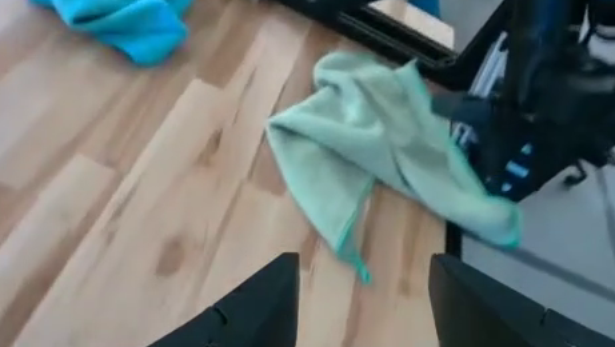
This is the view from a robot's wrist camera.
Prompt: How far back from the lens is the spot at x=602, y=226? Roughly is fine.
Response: 208 centimeters

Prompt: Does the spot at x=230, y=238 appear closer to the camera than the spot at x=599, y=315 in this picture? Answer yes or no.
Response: Yes

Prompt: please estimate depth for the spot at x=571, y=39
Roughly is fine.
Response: 37 centimeters

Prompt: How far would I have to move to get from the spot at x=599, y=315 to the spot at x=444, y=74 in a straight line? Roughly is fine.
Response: 166 centimeters

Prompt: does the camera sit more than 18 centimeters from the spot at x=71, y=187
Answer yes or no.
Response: Yes

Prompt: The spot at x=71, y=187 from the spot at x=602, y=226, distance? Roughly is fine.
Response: 242 centimeters

